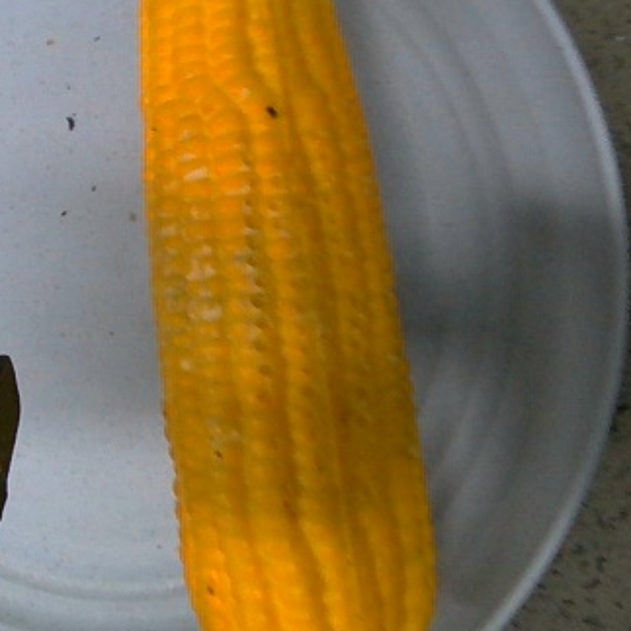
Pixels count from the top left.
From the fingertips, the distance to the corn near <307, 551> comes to 0.050 metres.
